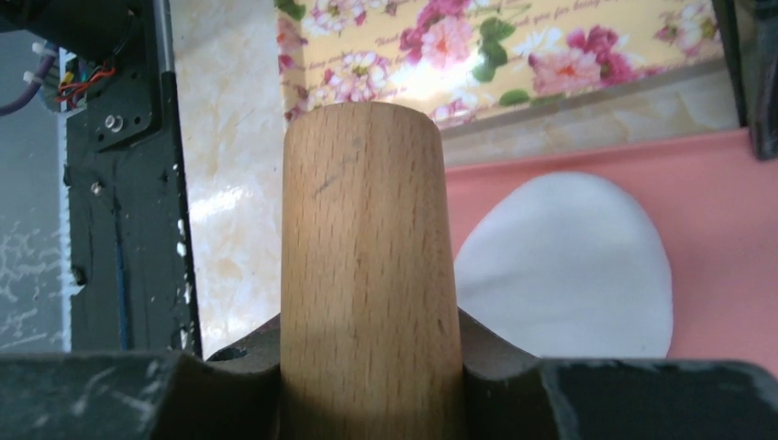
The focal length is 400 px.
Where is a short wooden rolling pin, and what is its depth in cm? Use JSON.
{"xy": [371, 350], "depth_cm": 6.6}
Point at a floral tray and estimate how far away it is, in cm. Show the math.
Position in the image: (468, 60)
Edge pixels: (279, 64), (688, 64)
Size in pixels = 688 - 279 = 409 px
True size ~ 22.4 cm
Depth = focal length * true size / size in pixels = 400 * 22.4 / 409 = 21.9 cm
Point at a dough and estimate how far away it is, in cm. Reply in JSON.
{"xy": [562, 266], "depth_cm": 19.4}
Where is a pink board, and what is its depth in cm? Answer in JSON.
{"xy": [704, 188], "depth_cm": 17.8}
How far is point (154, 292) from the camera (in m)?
0.29
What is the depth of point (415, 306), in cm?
7.0
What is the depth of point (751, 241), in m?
0.17
